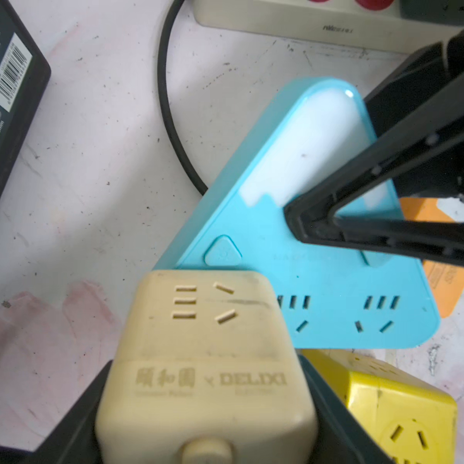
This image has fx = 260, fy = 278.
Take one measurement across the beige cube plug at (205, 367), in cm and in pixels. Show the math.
Physical size ~ 5.2 cm
Edge pixels: (111, 367), (300, 367)
Size in the image = 300 - 111 = 189 px
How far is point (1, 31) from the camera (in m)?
0.154
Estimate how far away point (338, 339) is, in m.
0.128
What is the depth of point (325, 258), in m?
0.112
